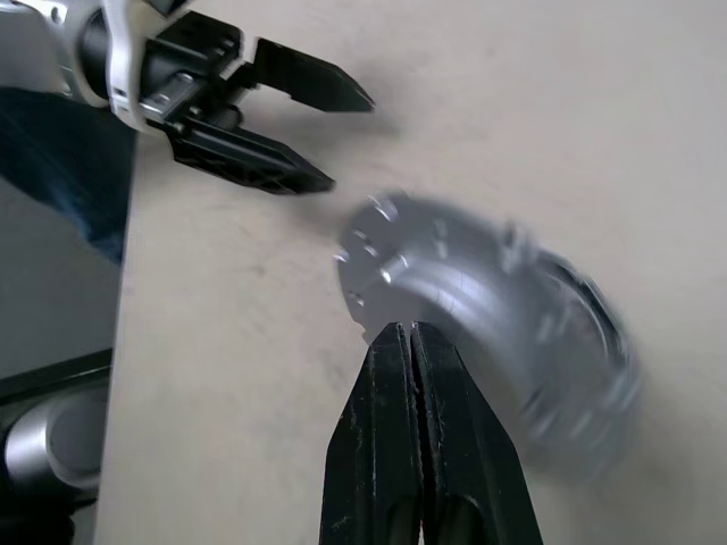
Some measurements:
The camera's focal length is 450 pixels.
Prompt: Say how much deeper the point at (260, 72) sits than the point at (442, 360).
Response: 17.8 centimetres

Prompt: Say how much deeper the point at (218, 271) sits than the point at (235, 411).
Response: 4.2 centimetres

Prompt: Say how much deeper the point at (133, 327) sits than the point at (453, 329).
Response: 16.7 centimetres

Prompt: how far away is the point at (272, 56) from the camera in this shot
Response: 25.1 centimetres

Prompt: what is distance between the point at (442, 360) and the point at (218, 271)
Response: 20.6 centimetres

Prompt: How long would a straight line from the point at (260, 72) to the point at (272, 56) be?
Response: 1.2 centimetres

